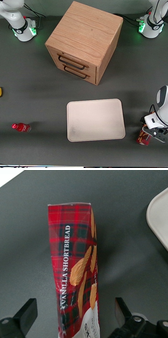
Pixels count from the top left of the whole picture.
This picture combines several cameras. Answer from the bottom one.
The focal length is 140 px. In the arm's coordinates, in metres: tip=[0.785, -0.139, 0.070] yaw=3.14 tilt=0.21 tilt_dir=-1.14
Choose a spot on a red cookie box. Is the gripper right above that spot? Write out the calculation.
Red cookie box: at (73, 271)
Spot straight below the gripper: (75, 299)
Offset right in the image ≈ 0.007 m
Offset up in the image ≈ 0.037 m
Image right, in the arm's axes = (cos(yaw), sin(yaw)) = (cos(3.14), sin(3.14)) = (-1.000, 0.002)
Image up, in the arm's axes = (-sin(yaw), cos(yaw)) = (-0.002, -1.000)
Move = offset right × image right + offset up × image up = 0.007 × (-1.000, 0.002) + 0.037 × (-0.002, -1.000) = (-0.007, -0.037) m
Goal = tip + move = (0.785, -0.139) + (-0.007, -0.037) = (0.778, -0.176) m
Length of the move = √((-0.007)² + (-0.037)²) = 0.038 m
Lined up (within 0.02 m)? 0.038 ≥ 0.02, so no
